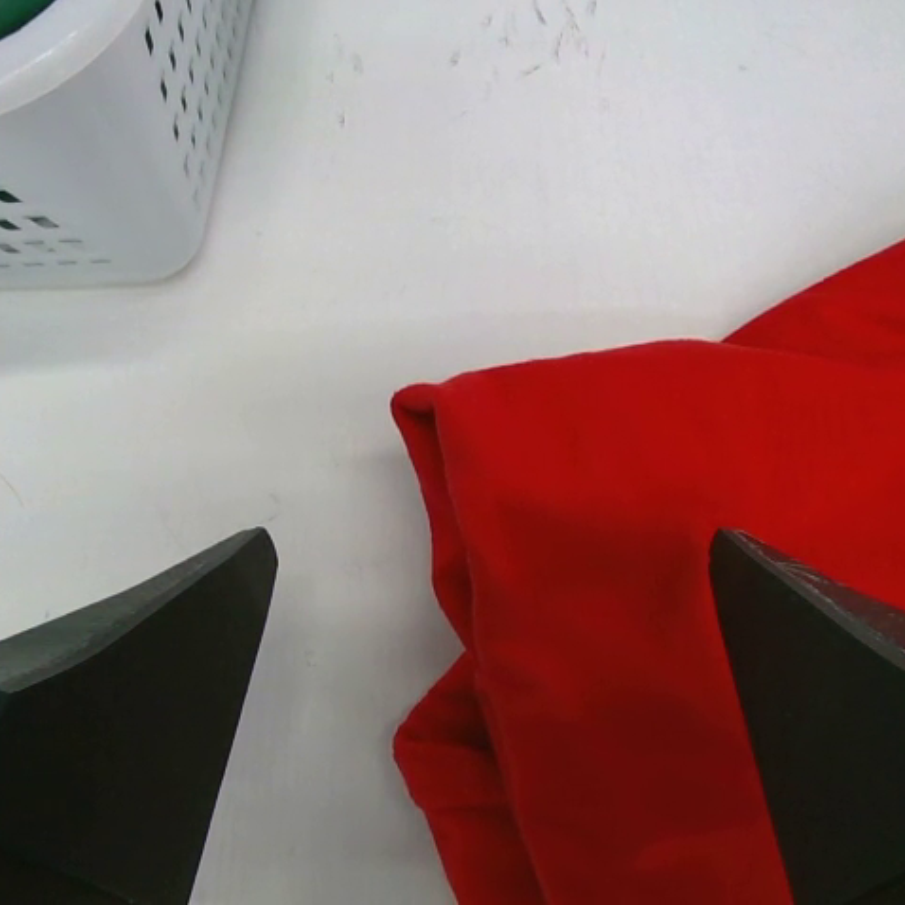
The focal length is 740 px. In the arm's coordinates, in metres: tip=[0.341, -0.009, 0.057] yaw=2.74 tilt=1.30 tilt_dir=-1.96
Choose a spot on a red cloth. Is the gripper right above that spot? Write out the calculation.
Red cloth: at (896, 426)
Spot straight below the gripper: (485, 578)
Gap right in the image ~ 0.106 m
Gap up in the image ~ 0.040 m
Image right, in the arm's axes = (cos(yaw), sin(yaw)) = (cos(2.74), sin(2.74)) = (-0.920, 0.391)
Image up, in the arm's axes = (-sin(yaw), cos(yaw)) = (-0.391, -0.920)
Move = gap right * image right + gap up * image up = 0.106 * (-0.920, 0.391) + 0.040 * (-0.391, -0.920) = (-0.113, 0.005) m
Goal = tip + move = (0.341, -0.009) + (-0.113, 0.005) = (0.228, -0.004) m
Length of the move = sqrt((-0.113)**2 + 0.005**2) = 0.113 m
Lined up (within 0.02 m)? 0.113 >= 0.02, so no
